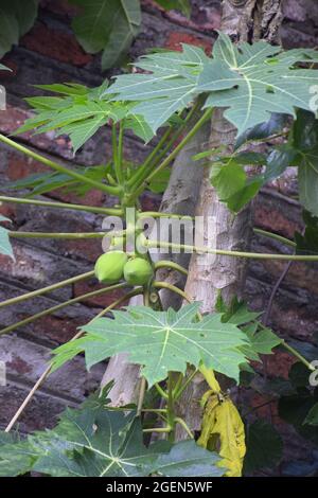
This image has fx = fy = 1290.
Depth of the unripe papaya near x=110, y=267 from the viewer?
Approximately 2.958 m.

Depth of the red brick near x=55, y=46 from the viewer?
Approximately 4.080 m.

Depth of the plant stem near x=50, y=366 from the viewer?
Approximately 2.985 m.

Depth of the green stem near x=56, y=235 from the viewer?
Approximately 3.075 m.

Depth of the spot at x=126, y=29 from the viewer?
Approximately 3.988 m.

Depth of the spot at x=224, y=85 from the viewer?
Approximately 2.708 m.

